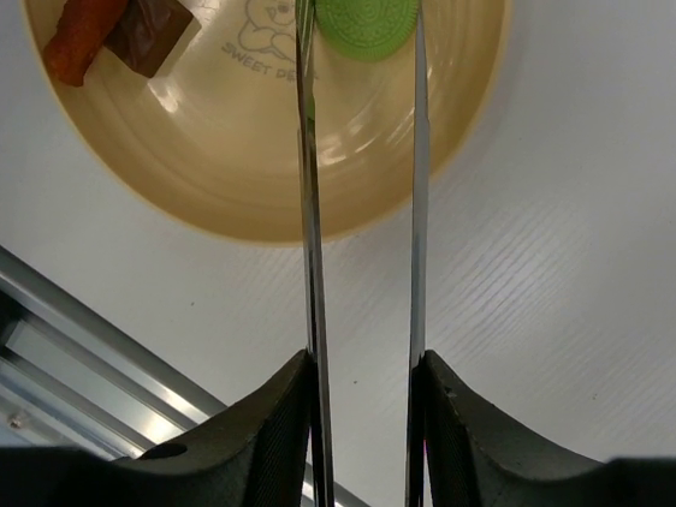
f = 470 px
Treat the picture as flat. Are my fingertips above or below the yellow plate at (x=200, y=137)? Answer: below
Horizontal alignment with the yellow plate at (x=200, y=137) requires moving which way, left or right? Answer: left
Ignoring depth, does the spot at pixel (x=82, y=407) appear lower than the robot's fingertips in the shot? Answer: yes
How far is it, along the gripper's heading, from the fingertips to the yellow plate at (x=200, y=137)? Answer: 0.124 m
